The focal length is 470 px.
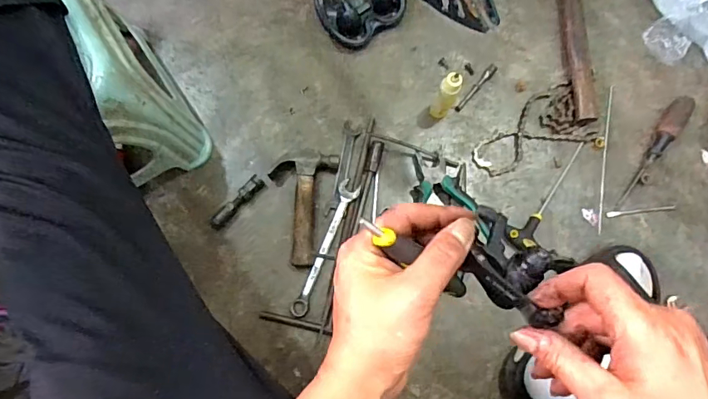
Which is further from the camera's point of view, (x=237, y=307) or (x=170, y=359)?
(x=237, y=307)

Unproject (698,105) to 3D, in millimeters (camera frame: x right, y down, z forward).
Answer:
(557, -153, 761)

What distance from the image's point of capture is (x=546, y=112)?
75.8 cm

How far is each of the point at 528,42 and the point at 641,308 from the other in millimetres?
631

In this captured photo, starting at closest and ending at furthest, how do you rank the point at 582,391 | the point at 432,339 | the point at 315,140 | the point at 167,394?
1. the point at 582,391
2. the point at 167,394
3. the point at 432,339
4. the point at 315,140

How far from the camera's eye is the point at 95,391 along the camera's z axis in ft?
1.082

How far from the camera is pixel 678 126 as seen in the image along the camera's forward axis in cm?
73.4

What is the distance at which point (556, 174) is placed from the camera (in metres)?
0.743

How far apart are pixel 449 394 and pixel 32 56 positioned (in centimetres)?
65.5

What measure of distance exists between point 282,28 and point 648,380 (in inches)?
28.20

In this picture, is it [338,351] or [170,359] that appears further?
[170,359]

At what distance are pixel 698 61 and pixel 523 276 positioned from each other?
720mm

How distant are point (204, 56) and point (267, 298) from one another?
40.6 centimetres

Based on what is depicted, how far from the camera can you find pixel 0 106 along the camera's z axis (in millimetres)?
440

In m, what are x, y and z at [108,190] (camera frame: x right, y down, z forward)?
(-0.225, -0.008, 0.432)

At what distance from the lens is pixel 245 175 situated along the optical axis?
733 mm

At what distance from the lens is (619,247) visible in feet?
2.227

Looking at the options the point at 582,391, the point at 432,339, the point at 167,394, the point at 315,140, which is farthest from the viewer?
the point at 315,140

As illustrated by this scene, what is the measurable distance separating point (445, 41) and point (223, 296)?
54.1cm

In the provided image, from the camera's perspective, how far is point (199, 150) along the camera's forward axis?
0.725m

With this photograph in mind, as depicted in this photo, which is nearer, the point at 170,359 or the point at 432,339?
the point at 170,359

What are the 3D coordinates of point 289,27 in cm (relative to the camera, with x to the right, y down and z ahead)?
(-10.8, -28.7, 78.8)

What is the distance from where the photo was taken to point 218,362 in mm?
387
